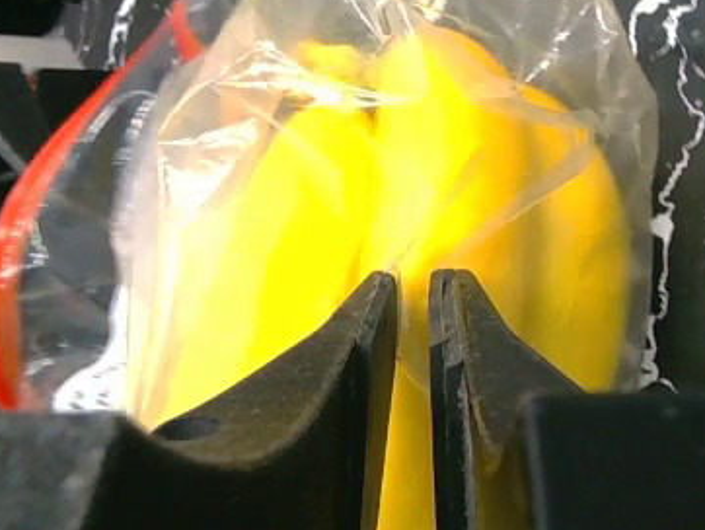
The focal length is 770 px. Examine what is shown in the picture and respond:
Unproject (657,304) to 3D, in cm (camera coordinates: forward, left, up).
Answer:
(21.1, -8.7, -1.2)

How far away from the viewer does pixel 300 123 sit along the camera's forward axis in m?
0.16

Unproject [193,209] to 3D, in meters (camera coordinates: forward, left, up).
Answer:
(0.169, 0.033, 0.012)

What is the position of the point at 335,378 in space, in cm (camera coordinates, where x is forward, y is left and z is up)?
(9.1, 0.2, -1.3)

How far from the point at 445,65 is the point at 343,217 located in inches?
1.51

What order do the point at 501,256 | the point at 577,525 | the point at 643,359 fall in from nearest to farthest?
the point at 577,525
the point at 501,256
the point at 643,359

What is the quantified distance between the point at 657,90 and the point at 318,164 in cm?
11.4

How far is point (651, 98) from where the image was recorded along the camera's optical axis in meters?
0.21

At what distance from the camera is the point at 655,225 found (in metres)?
0.21

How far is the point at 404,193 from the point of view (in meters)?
0.15

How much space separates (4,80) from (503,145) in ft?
0.59

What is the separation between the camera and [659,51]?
0.693 ft

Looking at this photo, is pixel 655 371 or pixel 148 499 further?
pixel 655 371

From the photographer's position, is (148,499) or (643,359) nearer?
(148,499)

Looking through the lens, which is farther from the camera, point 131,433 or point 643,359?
point 643,359

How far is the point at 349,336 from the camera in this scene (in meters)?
0.11

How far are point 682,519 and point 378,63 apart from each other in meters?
0.14

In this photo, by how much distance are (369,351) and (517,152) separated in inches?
2.77

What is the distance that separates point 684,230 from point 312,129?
112mm

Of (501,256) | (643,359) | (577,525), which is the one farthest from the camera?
(643,359)

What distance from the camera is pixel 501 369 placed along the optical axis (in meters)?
0.09

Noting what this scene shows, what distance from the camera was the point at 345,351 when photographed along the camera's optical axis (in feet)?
0.33

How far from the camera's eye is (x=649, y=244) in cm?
21.2
